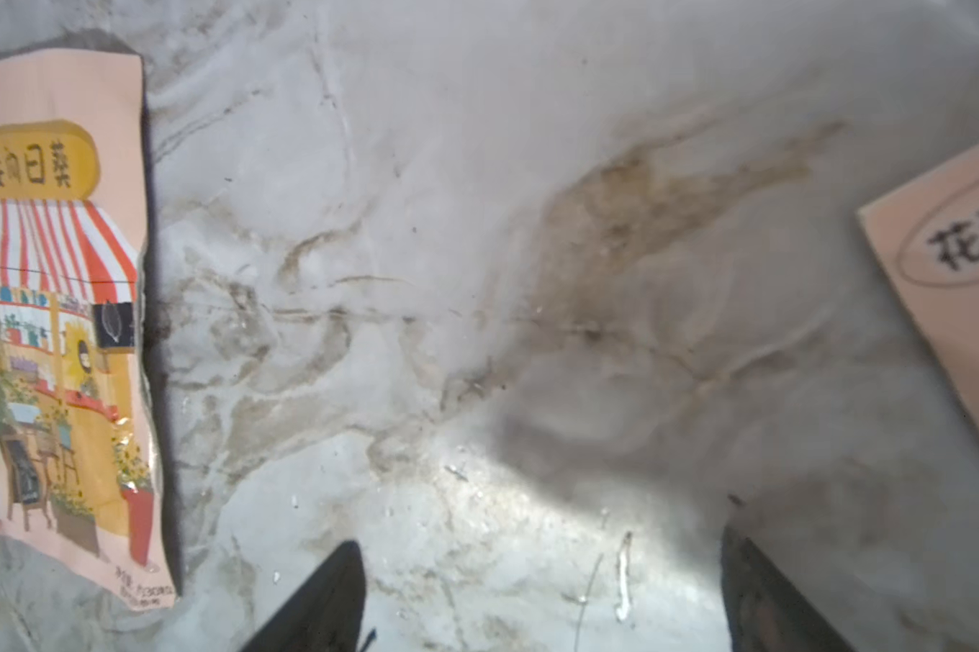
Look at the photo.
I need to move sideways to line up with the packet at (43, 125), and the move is 16.1 cm to the left.
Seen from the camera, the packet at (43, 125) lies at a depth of 15.4 cm.
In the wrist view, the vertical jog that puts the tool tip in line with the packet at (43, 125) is 6.3 cm up.
